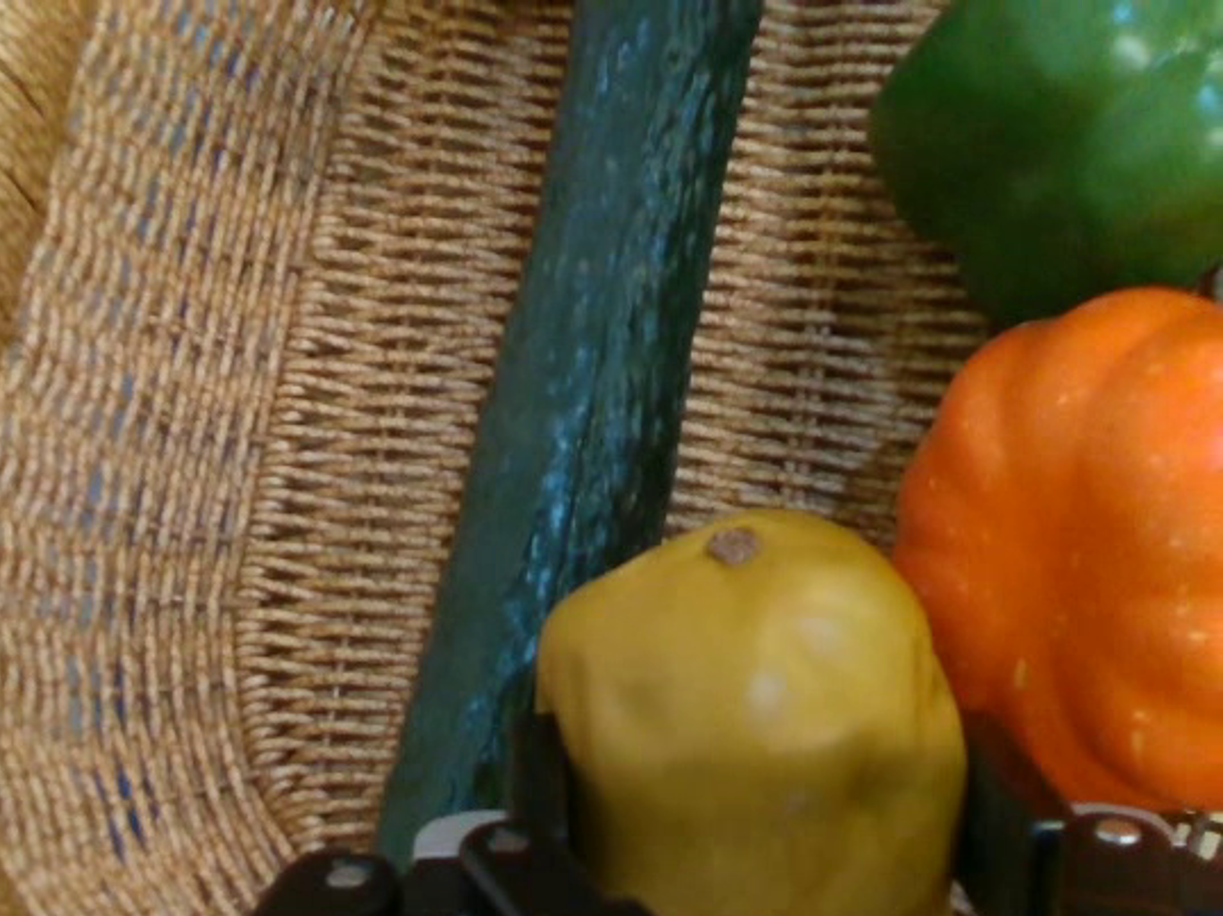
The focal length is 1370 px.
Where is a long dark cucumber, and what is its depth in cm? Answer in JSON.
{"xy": [569, 483], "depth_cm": 23.7}
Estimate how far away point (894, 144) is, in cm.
25.1
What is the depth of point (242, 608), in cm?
29.0
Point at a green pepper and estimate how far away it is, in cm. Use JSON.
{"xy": [1049, 130], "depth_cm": 21.8}
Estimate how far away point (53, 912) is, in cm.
23.4
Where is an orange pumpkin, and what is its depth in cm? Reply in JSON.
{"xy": [1058, 551], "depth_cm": 20.7}
